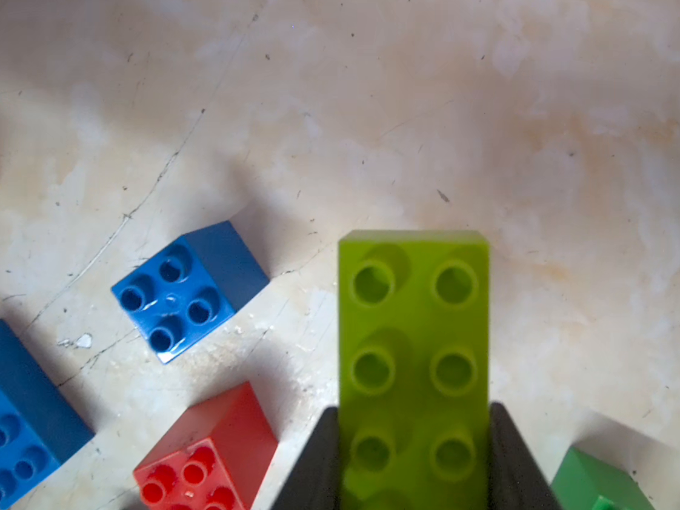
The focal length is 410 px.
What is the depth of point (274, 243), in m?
0.18
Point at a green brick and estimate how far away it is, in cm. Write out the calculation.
Position in the image: (414, 277)
Edges: (340, 394), (487, 394)
Apparent size = 487 - 340 = 147 px
Physical size ~ 2.9 cm
Distance = focal length * physical size / apparent size = 410 * 2.9 / 147 = 8.1 cm
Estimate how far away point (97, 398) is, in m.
0.18
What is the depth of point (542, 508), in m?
0.07
